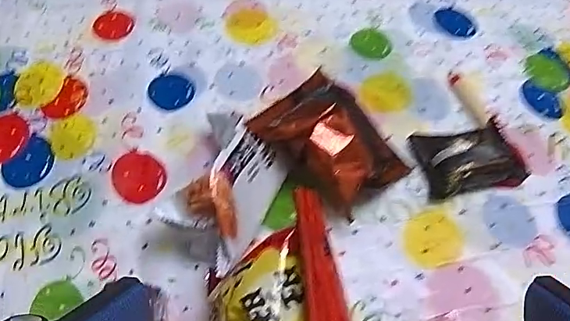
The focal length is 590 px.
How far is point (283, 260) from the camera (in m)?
0.28
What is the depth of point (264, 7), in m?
0.54
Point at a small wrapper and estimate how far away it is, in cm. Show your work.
Location: (319, 127)
Endpoints: (287, 95), (361, 189)
Apparent size = √((361 − 287)² + (189 − 95)²) = 120 px
True size ≈ 7.9 cm
Distance = focal length × true size ÷ apparent size = 590 × 7.9 ÷ 120 = 38.8 cm
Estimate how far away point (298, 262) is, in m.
0.28
